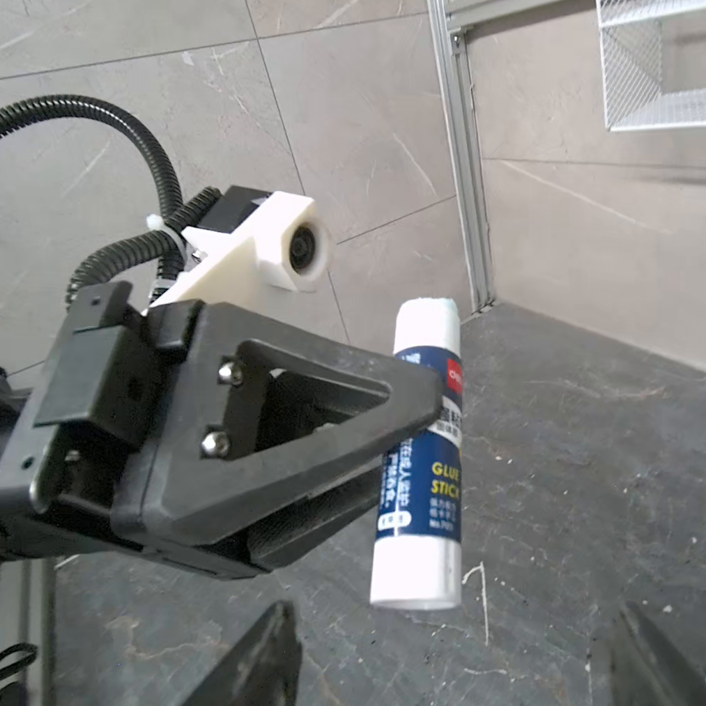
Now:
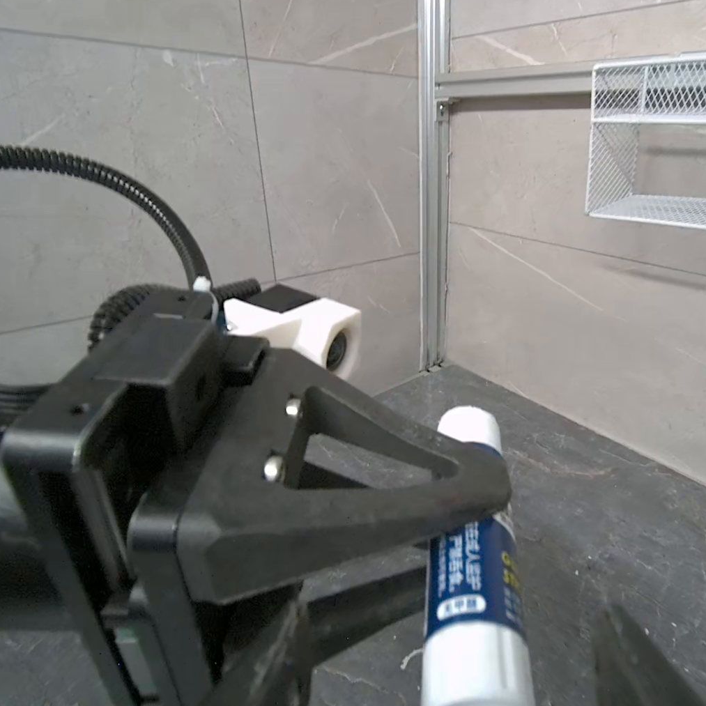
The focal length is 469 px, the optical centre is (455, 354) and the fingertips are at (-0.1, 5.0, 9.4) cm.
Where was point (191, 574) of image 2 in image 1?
[172, 538]
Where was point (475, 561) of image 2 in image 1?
[406, 478]
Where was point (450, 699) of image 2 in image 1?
[392, 601]
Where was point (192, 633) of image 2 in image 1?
[215, 563]
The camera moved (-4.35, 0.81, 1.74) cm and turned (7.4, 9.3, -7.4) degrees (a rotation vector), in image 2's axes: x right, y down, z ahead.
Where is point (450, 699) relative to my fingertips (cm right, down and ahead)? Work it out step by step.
Match in image 1: (392, 601)
Lens distortion: small
Without the rotation = (392, 601) rotated by (-7.4, -9.3, 7.4) degrees = (263, 681)
Parallax in x = 263 − 450 = -187 px
Pixels from centre = 263 − 455 = -192 px
Depth = (focal length × move right − pixels from centre × move ahead) / parallax = (469 × (-4.35) − (-192) × 1.74) / (-187) = (-2040.15 − (-334.08)) / (-187) = -1706.07 / (-187) = 9.1 cm
Right of the camera ≈ -0.1 cm
Down from the camera ≈ 6.3 cm
From the fingertips = (right, down, depth) − fingertips = (-0.1, 6.3, 9.1) − (-0.1, 5.0, 9.4) = (0.0, 1.3, -0.3) cm
Would closing now pinch that exact spot? yes
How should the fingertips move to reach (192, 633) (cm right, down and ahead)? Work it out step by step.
Match in image 1: (215, 563)
Lens distortion: small
Without the rotation = (215, 563) rotated by (-7.4, -9.3, 7.4) degrees = (51, 625)
Parallax in x = 51 − 192 = -141 px
Pixels from centre = 51 − 455 = -404 px
Depth = (focal length × move right − pixels from centre × move ahead) / parallax = (469 × (-4.35) − (-404) × 1.74) / (-141) = (-2040.15 − (-702.96)) / (-141) = -1337.19 / (-141) = 9.5 cm
Right of the camera ≈ -5.3 cm
Down from the camera ≈ 5.3 cm
From the fingertips = (right, down, depth) − fingertips = (-5.3, 5.3, 9.5) − (-0.1, 5.0, 9.4) = (-5.2, 0.3, 0.1) cm
Would closing now pinch that exact spot? no
